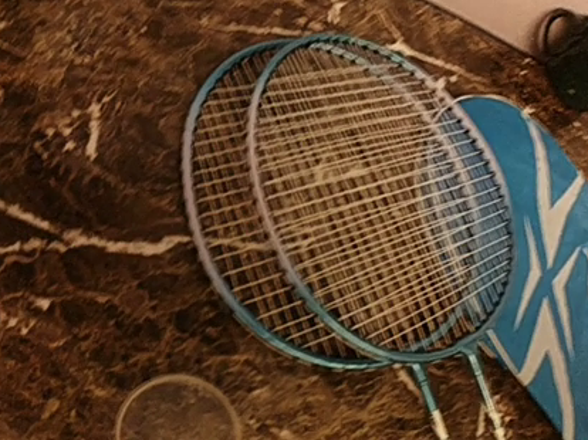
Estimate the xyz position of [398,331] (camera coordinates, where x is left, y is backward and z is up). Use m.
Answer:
(-0.066, -0.296, -0.069)

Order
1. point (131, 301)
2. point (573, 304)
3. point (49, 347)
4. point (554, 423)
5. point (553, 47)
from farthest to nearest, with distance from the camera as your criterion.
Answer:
point (553, 47)
point (573, 304)
point (554, 423)
point (131, 301)
point (49, 347)

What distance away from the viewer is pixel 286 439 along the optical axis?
255 millimetres

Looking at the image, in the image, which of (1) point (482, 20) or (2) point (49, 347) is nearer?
(2) point (49, 347)

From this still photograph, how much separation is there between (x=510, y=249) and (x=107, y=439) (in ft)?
0.98

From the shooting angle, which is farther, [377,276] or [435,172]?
[435,172]

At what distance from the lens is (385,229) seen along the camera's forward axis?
1.080 ft

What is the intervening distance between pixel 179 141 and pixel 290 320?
12.8 centimetres

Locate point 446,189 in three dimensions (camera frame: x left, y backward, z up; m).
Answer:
(-0.114, -0.351, 0.023)

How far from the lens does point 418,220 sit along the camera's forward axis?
1.118 feet

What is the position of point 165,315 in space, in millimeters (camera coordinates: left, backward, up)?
(69, -254, -52)

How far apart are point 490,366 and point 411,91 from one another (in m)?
0.22

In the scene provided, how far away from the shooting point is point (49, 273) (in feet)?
0.77

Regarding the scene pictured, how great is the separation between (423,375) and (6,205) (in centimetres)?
26.8

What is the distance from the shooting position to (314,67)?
0.35m

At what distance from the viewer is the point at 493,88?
448mm

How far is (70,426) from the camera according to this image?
0.699 feet

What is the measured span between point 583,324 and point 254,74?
1.099 feet

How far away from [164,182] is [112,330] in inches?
3.61

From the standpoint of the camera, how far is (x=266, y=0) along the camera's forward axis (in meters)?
0.37

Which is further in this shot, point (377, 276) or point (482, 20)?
point (482, 20)

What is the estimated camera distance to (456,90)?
0.42 metres

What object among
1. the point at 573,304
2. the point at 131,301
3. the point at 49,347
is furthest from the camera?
the point at 573,304
